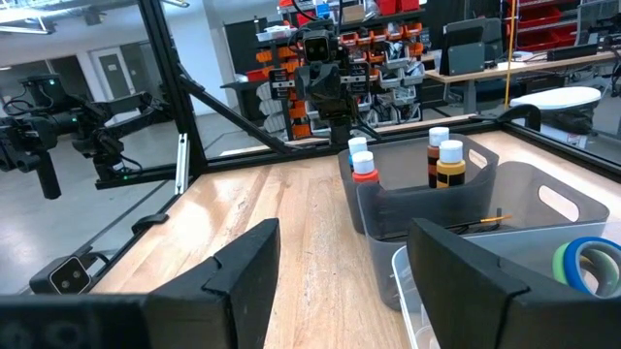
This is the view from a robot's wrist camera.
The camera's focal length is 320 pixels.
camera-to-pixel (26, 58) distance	357.3 centimetres.
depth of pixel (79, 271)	39.4 centimetres.
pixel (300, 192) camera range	55.5 centimetres.
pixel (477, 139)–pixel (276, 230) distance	68.8 centimetres.
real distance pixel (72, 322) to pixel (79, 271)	46.4 centimetres.
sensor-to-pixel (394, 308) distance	29.9 centimetres.
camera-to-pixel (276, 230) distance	9.4 centimetres.
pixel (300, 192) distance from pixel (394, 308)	29.3 centimetres.
